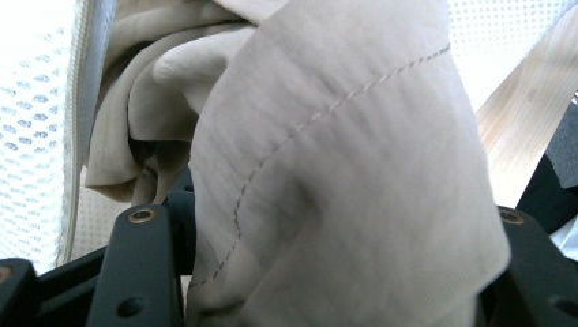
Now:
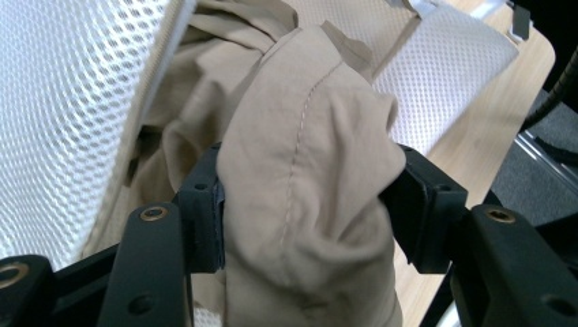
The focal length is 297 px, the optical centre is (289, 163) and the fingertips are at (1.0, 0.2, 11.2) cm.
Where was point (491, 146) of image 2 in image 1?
[550, 96]
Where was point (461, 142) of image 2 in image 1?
[512, 94]
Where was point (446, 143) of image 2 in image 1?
[495, 97]
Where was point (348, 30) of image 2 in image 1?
out of view
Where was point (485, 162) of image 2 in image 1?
[542, 118]
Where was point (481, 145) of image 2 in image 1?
[538, 95]
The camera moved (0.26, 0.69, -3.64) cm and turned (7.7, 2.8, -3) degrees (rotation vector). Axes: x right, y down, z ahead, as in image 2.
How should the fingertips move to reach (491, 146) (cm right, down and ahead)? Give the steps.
Match in image 1: (550, 96)
Lens distortion: small
With the camera's turn undone = (550, 96) rotated by (-7.7, -2.8, 3) degrees = (523, 151)
Disparity in x = 523 - 491 = 32 px
Pixels from centre = 523 - 289 = 234 px
Depth = (focal length * move right - pixels from centre * move ahead) / disparity = (297 * 0.26 - 234 * (-3.64)) / 32 = (77.22 - (-851.76)) / 32 = 928.98 / 32 = 29.0 cm
Right of the camera ~ 20.0 cm
Down from the camera ~ -1.7 cm
Offset = (right, down, depth) - fingertips = (20.0, -1.7, 29.0) - (1.0, 0.2, 11.2) = (19.0, -1.9, 17.8) cm
Between the fingers? no
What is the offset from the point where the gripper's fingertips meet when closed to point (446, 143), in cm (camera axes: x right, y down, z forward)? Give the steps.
Match in image 1: (495, 97)
Lens distortion: small
With the camera's turn undone = (495, 97) rotated by (-7.7, -2.8, 3) degrees = (473, 149)
Disparity in x = 473 - 446 = 27 px
Pixels from centre = 473 - 289 = 184 px
Depth = (focal length * move right - pixels from centre * move ahead) / disparity = (297 * 0.26 - 184 * (-3.64)) / 27 = (77.22 - (-669.76)) / 27 = 746.98 / 27 = 27.7 cm
Right of the camera ~ 14.8 cm
Down from the camera ~ -1.9 cm
Offset = (right, down, depth) - fingertips = (14.8, -1.9, 27.7) - (1.0, 0.2, 11.2) = (13.8, -2.1, 16.5) cm
Between the fingers? no
